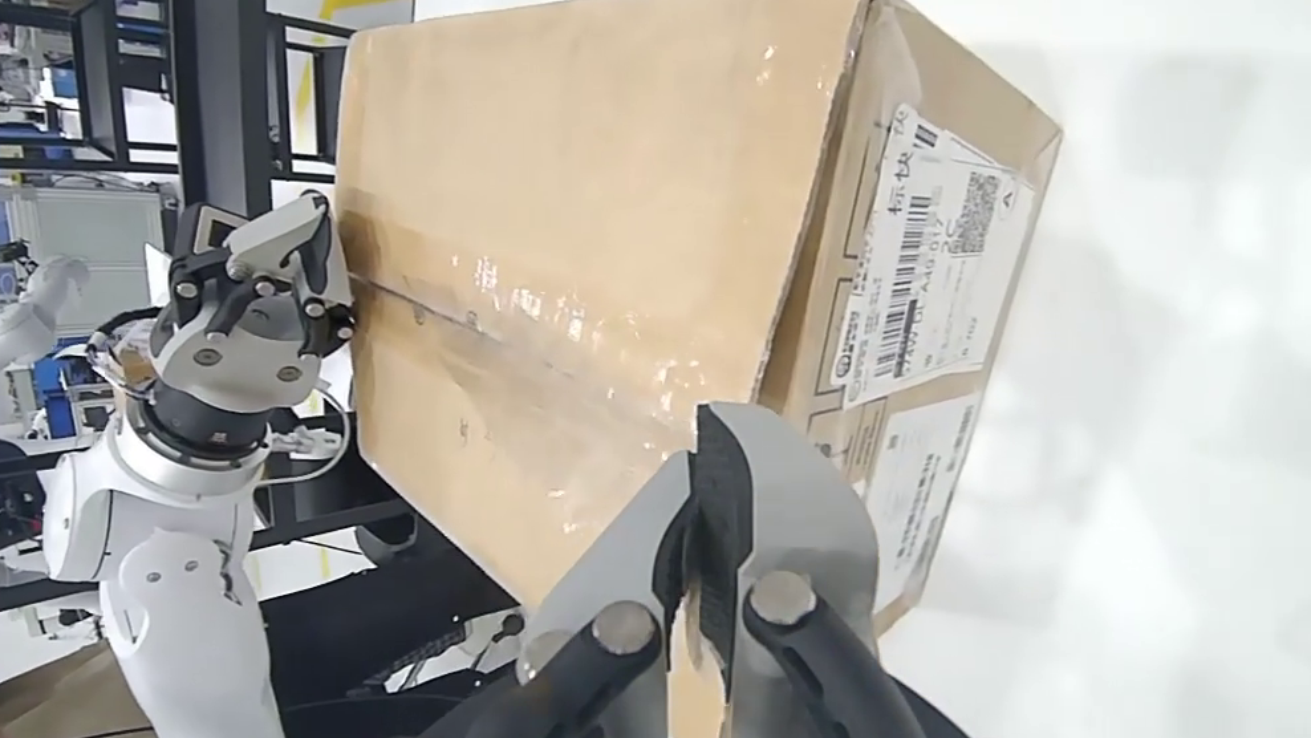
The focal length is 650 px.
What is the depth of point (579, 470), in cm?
22.9
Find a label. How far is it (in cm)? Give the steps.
Location: (941, 250)
Endpoints: (904, 389), (967, 143)
Size in pixels = √((967 - 904)² + (389 - 143)²) = 254 px
Physical size ≈ 8.2 cm
Depth = focal length × physical size / size in pixels = 650 × 8.2 / 254 = 21.0 cm
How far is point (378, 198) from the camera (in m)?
0.303
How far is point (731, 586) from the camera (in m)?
0.102
